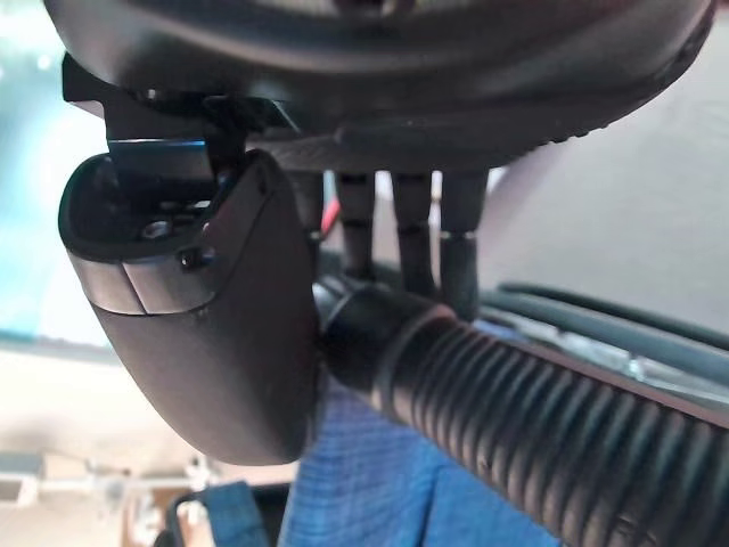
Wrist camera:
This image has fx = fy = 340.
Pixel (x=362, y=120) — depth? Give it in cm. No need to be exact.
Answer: 6 cm
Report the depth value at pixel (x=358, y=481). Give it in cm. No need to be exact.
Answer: 10 cm
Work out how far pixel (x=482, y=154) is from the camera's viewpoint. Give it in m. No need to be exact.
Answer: 0.07 m
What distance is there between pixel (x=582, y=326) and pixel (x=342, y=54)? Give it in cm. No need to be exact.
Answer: 29 cm
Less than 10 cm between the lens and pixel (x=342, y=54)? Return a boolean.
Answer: True
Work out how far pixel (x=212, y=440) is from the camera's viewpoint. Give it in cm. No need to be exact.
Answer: 7 cm
